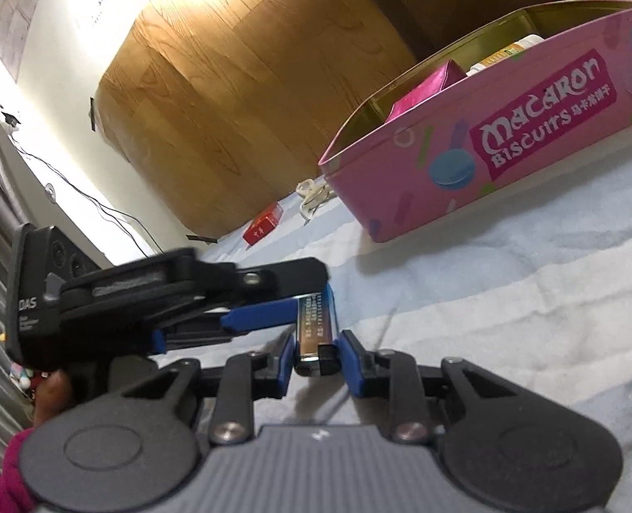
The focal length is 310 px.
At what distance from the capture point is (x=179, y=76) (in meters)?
0.50

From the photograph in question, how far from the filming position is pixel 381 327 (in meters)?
0.16

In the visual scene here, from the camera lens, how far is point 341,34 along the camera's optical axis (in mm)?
399

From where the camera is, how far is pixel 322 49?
42.4cm

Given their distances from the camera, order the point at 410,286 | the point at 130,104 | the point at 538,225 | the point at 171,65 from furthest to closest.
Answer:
the point at 130,104 → the point at 171,65 → the point at 410,286 → the point at 538,225

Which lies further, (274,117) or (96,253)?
(96,253)

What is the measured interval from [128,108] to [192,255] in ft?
2.42

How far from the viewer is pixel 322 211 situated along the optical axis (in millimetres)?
373

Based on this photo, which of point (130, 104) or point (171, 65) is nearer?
point (171, 65)

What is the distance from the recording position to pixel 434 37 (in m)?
0.35

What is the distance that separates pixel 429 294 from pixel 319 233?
7.26 inches

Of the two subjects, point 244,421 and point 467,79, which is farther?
point 467,79

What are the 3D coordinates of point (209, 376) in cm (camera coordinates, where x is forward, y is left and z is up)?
(8.3, 3.3, -3.6)

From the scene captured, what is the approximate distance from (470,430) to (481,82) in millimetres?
174

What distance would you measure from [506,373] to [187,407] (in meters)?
0.11

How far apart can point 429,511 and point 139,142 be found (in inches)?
33.46

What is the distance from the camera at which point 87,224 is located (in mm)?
778

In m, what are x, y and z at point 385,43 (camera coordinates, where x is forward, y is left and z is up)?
(0.394, -0.112, 0.349)

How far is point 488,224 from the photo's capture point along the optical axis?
0.16 meters

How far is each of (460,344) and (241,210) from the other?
667 millimetres

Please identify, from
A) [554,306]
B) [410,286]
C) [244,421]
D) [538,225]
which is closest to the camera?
[244,421]

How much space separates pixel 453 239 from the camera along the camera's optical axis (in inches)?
6.72

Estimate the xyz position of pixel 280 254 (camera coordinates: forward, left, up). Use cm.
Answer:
(36.1, 4.2, 0.3)
